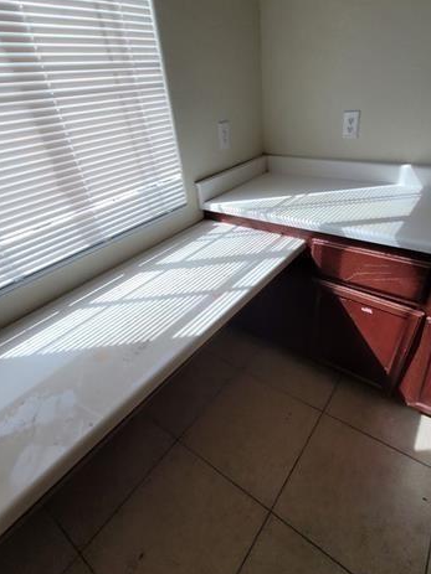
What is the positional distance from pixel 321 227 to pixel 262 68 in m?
1.01

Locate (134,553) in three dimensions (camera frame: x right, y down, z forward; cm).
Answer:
(-26, 88, 109)

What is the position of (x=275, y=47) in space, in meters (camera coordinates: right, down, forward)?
(0.30, -1.17, 1.53)

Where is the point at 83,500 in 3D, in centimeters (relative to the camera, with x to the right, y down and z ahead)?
(-50, 81, 126)

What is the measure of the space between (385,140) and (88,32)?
4.07ft

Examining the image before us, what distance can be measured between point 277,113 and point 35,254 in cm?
138

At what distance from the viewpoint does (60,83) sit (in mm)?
958

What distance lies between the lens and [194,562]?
1047 millimetres

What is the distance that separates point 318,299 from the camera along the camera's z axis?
1.32m

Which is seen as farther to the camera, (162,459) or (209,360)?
(209,360)

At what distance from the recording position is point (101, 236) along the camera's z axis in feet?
3.91

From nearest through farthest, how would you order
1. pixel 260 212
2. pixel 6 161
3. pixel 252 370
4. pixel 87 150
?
1. pixel 6 161
2. pixel 87 150
3. pixel 260 212
4. pixel 252 370

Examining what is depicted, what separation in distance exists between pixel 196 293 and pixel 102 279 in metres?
0.39

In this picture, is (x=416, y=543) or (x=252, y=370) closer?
(x=416, y=543)

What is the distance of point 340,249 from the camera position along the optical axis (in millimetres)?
1160

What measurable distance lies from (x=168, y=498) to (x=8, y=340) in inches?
31.9

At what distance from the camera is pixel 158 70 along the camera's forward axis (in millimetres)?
1191

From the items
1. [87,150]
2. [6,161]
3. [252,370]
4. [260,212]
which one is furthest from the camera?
[252,370]

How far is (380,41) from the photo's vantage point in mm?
1254

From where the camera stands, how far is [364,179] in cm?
151

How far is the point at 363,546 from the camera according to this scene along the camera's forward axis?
1018 mm

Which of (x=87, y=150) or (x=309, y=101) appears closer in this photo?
(x=87, y=150)

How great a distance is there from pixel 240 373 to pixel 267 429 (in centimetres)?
35
